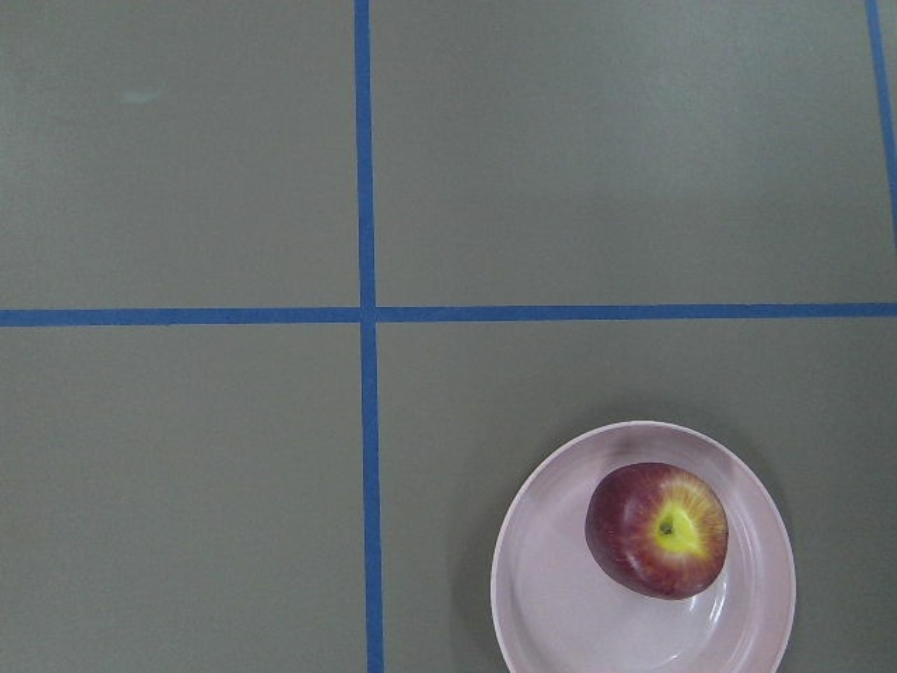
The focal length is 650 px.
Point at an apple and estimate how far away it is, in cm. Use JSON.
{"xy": [655, 519], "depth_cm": 37.0}
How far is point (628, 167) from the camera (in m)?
0.461
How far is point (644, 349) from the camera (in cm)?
44.7
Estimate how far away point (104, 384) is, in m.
0.394
